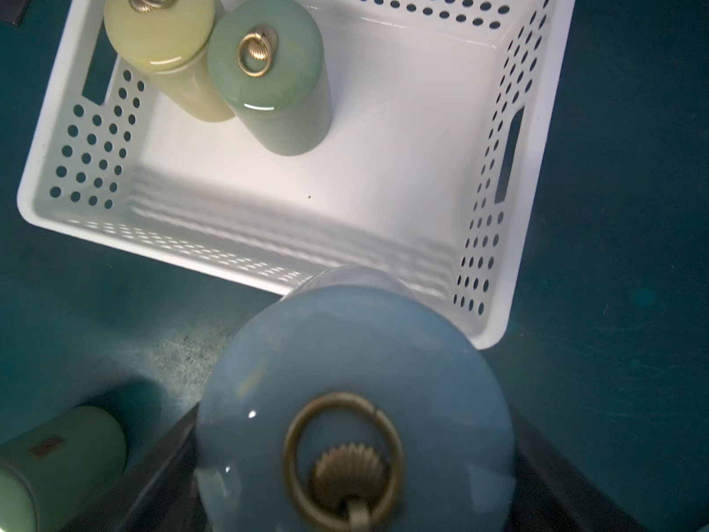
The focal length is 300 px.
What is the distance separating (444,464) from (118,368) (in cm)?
32.3

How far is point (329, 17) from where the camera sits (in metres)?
0.278

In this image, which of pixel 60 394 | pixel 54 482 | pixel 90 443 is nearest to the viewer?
pixel 54 482

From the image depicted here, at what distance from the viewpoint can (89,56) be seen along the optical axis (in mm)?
199

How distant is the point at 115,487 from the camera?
0.221ft

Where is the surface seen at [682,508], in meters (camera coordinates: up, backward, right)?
(-0.199, -0.288, 0.286)

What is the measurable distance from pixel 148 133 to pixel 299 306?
295 millimetres

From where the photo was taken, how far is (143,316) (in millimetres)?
274

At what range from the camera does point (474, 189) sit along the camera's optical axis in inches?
11.04

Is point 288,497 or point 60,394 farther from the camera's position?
point 60,394

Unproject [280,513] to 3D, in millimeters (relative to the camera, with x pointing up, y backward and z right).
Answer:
(-52, -68, -17)

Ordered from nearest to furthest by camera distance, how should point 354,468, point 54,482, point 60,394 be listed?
point 354,468 < point 54,482 < point 60,394

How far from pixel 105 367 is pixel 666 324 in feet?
1.705

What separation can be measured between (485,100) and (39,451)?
17.85 inches

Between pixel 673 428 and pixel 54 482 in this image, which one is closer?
pixel 54 482

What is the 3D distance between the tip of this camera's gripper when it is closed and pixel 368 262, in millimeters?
191

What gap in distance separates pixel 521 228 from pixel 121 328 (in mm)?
351

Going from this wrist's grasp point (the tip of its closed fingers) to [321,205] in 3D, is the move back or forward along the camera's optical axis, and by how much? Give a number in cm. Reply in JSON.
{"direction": "forward", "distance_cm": 18.2}

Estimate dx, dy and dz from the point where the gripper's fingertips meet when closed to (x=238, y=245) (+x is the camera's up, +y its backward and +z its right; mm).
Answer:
(66, -175, -104)

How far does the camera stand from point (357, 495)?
0.064 m

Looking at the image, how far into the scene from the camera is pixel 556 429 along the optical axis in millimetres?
285

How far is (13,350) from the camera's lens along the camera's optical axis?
27.0 centimetres

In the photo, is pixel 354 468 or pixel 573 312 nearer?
pixel 354 468

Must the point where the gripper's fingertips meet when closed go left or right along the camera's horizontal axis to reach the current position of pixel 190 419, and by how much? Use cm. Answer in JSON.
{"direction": "left", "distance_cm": 3.9}

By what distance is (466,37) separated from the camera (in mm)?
280

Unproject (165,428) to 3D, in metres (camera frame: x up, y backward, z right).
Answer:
(-0.143, -0.275, -0.178)

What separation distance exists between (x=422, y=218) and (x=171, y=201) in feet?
0.783
